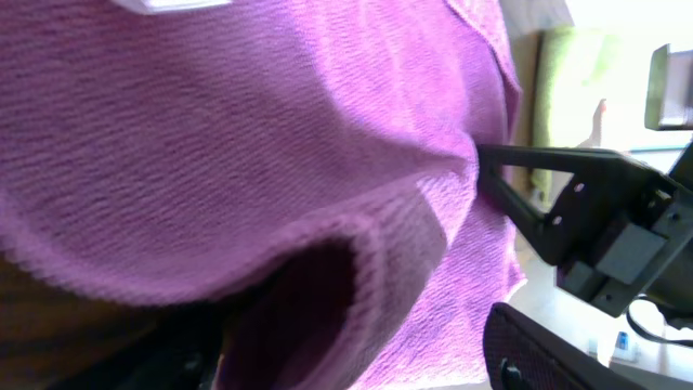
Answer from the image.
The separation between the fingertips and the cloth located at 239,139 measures 0.060 m.
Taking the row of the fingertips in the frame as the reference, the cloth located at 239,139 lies above it.
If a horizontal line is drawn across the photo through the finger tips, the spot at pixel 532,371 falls below it.
